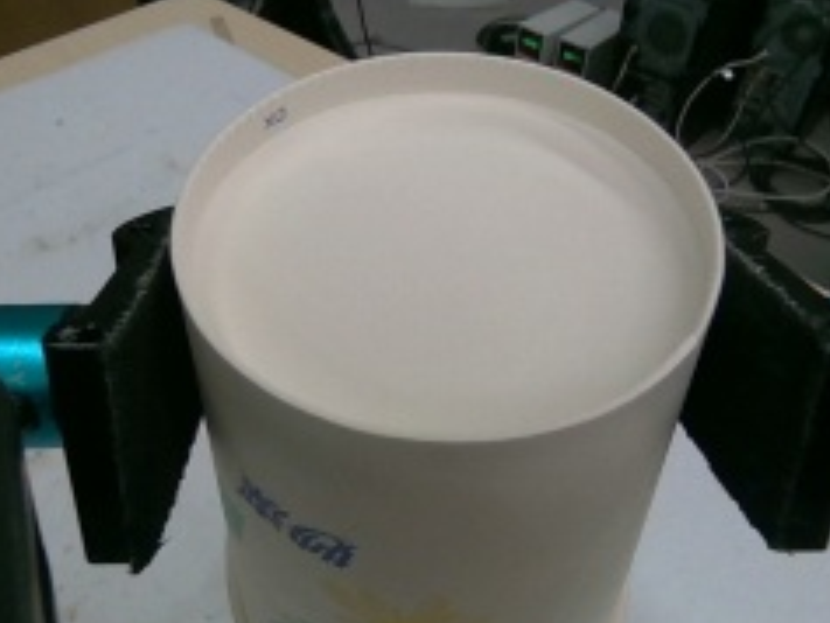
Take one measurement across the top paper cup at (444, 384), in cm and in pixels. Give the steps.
True size ≈ 5.0 cm
Edge pixels: (201, 384), (688, 384)
Apparent size = 688 − 201 = 487 px
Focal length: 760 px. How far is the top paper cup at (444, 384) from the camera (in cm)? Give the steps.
Distance from the camera = focal length × true size / apparent size = 760 × 5.0 / 487 = 7.8 cm
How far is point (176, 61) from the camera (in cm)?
58.8
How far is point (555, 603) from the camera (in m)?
0.089
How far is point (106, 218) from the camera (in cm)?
44.9
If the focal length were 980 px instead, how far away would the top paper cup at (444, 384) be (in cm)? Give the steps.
Distance from the camera = focal length × true size / apparent size = 980 × 5.0 / 487 = 10.1 cm
